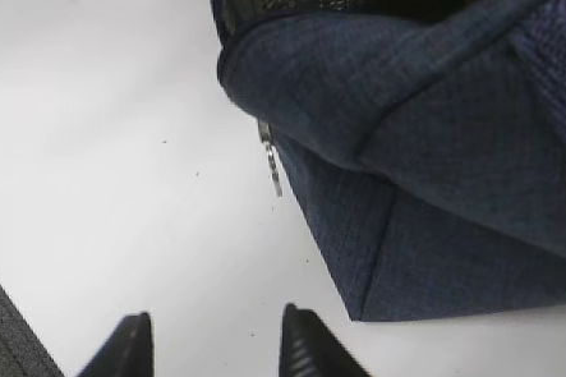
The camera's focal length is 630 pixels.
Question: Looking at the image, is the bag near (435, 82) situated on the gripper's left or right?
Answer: Pretty sure it's right.

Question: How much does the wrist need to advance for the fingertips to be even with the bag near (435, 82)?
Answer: The bag near (435, 82): 3.8 cm.

